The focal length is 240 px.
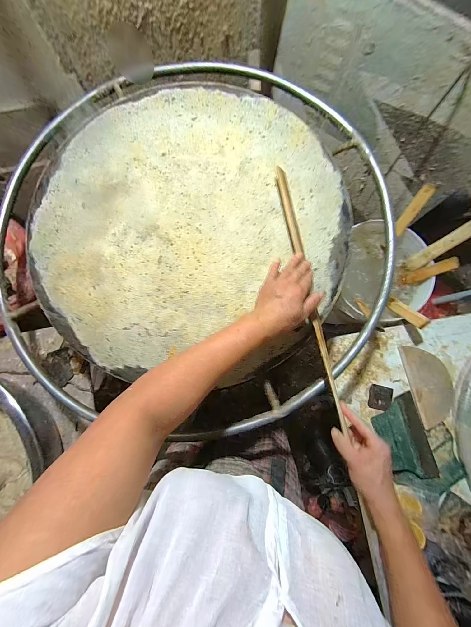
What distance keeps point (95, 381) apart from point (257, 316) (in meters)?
0.53

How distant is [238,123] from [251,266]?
1.033ft

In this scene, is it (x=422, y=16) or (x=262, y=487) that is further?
(x=422, y=16)

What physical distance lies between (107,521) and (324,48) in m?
0.95

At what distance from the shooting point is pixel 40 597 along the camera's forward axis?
0.13 metres

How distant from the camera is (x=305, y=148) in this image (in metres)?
0.51

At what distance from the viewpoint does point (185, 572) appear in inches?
6.94

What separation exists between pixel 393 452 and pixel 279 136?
78.6cm

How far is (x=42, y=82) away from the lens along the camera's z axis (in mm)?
696

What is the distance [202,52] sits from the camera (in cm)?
64.7

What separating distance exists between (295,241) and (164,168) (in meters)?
0.31

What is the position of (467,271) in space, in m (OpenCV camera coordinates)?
(1.322, -0.240, 1.380)

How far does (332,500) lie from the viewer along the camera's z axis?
1.12 metres

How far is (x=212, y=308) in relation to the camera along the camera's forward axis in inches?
18.12

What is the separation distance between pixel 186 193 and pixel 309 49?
51.5cm

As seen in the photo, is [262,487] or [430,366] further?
[430,366]

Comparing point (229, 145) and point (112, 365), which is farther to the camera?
point (229, 145)

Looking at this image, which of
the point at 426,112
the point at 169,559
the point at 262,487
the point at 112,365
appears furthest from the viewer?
the point at 426,112

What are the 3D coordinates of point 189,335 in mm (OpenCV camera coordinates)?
(-85, 42, 454)

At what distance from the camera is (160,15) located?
1.838ft

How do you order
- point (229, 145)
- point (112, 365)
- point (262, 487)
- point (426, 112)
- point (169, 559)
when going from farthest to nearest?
point (426, 112) > point (229, 145) > point (112, 365) > point (262, 487) > point (169, 559)

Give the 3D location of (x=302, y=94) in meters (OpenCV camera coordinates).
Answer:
(0.159, -0.515, 0.571)

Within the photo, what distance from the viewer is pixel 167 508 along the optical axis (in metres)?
0.23
